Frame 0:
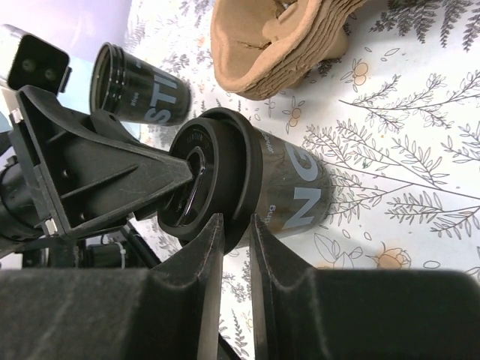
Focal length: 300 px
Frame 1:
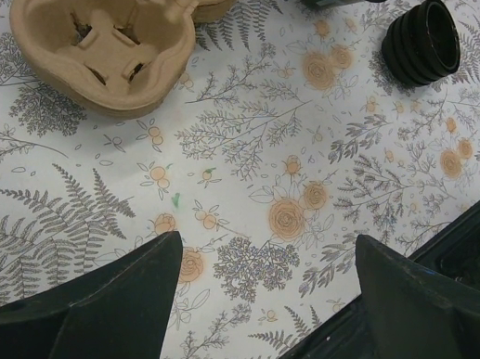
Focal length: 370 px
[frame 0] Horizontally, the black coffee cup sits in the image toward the left.
